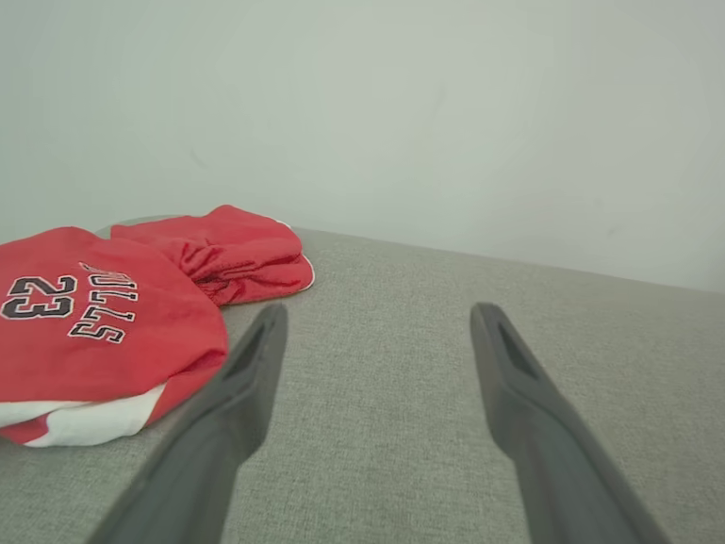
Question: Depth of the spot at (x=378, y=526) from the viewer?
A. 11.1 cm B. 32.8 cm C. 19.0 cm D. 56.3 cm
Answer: C. 19.0 cm

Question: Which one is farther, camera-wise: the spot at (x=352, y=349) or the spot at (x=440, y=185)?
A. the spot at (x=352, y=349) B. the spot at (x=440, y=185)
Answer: B. the spot at (x=440, y=185)

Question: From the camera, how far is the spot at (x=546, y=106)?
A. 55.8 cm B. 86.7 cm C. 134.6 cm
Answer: A. 55.8 cm

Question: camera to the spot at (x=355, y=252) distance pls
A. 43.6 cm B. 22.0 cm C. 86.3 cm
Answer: A. 43.6 cm

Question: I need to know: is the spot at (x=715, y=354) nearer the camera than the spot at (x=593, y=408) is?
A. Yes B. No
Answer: B. No

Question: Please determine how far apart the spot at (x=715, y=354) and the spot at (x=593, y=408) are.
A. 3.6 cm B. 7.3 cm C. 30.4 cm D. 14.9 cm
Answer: D. 14.9 cm

